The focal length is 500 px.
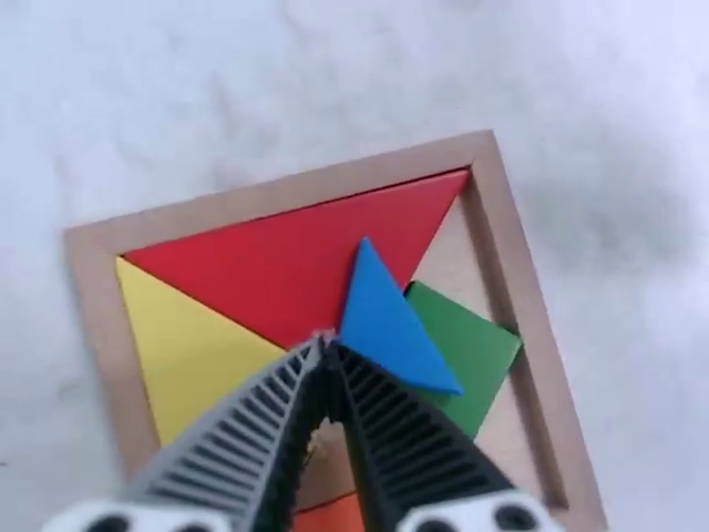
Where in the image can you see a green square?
(472, 354)

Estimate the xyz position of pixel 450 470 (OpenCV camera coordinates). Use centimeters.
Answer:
(1.6, 3.4, 8.4)

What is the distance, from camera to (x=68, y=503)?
123 millimetres

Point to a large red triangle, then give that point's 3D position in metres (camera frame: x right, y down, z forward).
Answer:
(288, 266), at (-0.017, 0.000, 0.128)

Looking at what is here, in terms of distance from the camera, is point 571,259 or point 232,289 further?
point 571,259

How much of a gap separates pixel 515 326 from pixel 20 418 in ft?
0.423

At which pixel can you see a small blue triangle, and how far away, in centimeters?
(388, 327), 12.7 centimeters

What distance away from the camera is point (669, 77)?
0.523ft

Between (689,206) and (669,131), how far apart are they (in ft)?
0.080

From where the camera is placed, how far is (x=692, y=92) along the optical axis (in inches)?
6.31

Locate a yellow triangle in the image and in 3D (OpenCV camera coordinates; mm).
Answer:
(182,345), at (-42, 19, 122)

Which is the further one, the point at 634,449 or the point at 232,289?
the point at 634,449

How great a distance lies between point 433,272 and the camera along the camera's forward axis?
13.9 cm

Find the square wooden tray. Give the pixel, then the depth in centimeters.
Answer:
[277, 193], 13.0 centimeters

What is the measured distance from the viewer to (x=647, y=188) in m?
0.155

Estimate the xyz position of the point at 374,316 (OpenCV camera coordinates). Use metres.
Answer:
(0.005, 0.012, 0.127)

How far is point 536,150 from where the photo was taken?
15.1 cm

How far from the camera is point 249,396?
101 millimetres

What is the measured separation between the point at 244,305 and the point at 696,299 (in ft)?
0.444

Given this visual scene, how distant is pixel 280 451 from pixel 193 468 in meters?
0.015

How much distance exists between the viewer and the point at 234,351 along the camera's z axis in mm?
123
